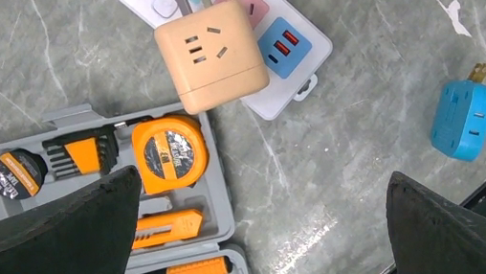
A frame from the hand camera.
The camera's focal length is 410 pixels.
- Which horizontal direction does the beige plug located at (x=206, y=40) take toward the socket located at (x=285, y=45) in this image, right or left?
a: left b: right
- b
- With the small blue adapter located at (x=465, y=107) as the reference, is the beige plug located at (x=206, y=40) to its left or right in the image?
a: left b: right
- a
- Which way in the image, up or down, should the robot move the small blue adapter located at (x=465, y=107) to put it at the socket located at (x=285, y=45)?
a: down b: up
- b
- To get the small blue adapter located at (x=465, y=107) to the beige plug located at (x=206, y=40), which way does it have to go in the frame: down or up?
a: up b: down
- a
